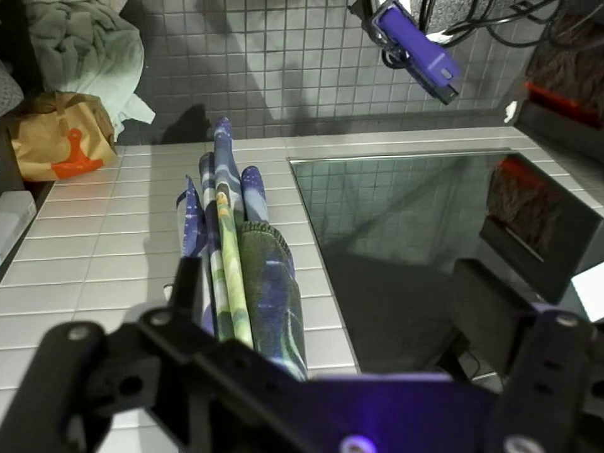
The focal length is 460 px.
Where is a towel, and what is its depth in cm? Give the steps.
Pixel: (87, 41)
Edge pixels: (42, 72), (143, 55)
Size in the image = √((143 - 42)² + (72 - 55)²) = 102 px
Actual size ≈ 25.1 cm
Depth = focal length × actual size / size in the image = 460 × 25.1 / 102 = 113.2 cm
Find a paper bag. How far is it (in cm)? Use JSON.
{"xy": [61, 129], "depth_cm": 102.9}
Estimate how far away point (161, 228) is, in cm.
101.3
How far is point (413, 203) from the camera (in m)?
1.605
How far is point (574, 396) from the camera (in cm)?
8.3
